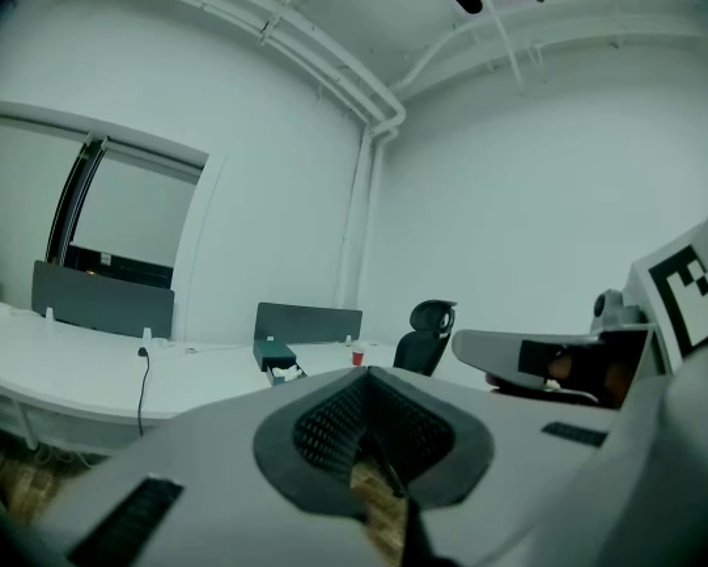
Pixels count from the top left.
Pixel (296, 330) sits 1225 mm from the camera.
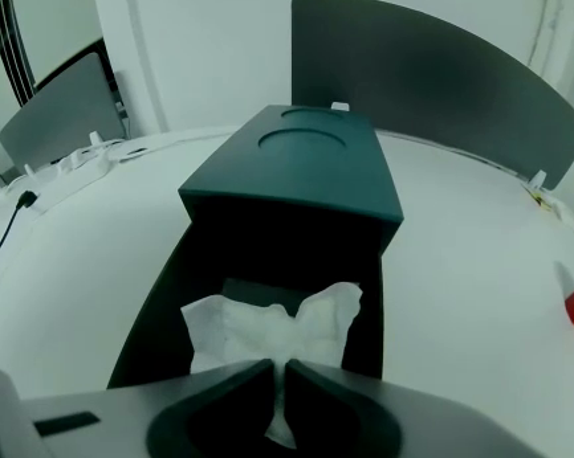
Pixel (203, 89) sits 450 mm from the camera.
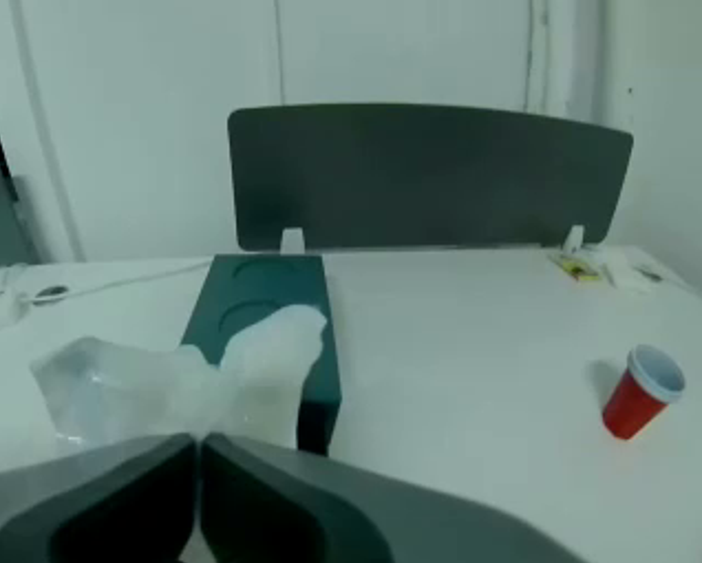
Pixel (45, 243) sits 499 mm from the camera.
